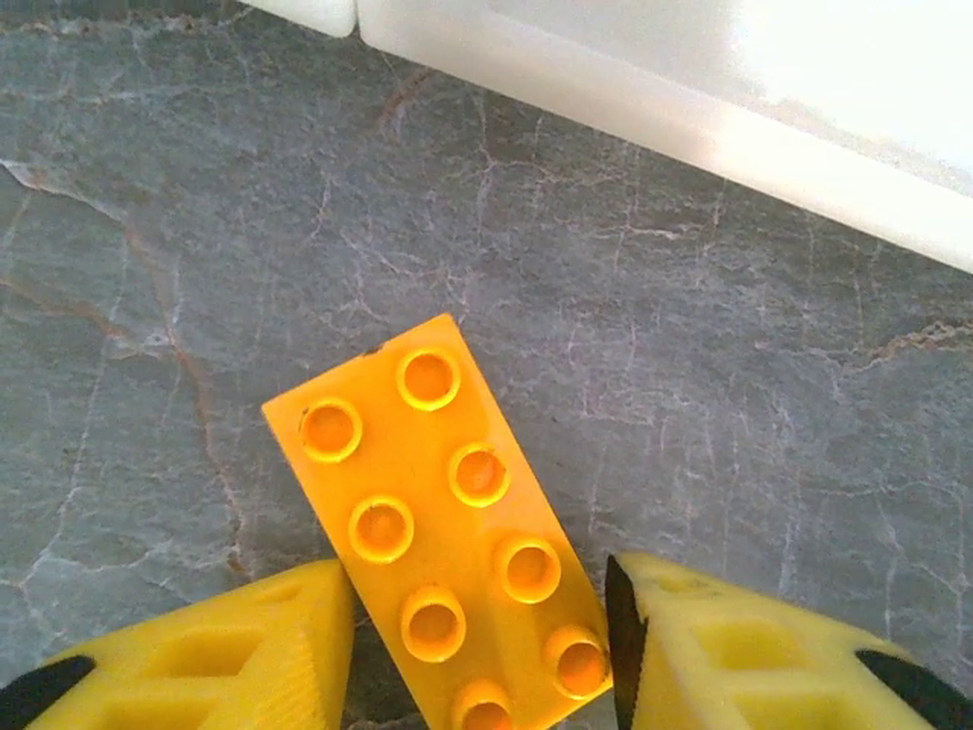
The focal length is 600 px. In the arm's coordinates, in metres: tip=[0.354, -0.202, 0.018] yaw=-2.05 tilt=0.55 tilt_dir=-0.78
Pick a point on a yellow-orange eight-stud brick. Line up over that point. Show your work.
Yellow-orange eight-stud brick: pixel (434, 504)
Spot straight below the gripper: (486, 587)
Gap right in the picture ~ -0.009 m
Gap up in the picture ~ 0.015 m
Picture right, in the arm's axes = (cos(yaw), sin(yaw)) = (cos(-2.05), sin(-2.05)) = (-0.461, -0.887)
Picture up, in the arm's axes = (-sin(yaw), cos(yaw)) = (0.887, -0.461)
Move = gap right * picture right + gap up * picture up = -0.009 * (-0.461, -0.887) + 0.015 * (0.887, -0.461) = (0.017, 0.001) m
Goal = tip + move = (0.354, -0.202) + (0.017, 0.001) = (0.371, -0.201) m
Distance to move = sqrt(0.017**2 + 0.001**2) = 0.017 m
Lined up already (within 0.02 m)? 0.017 < 0.02, so yes
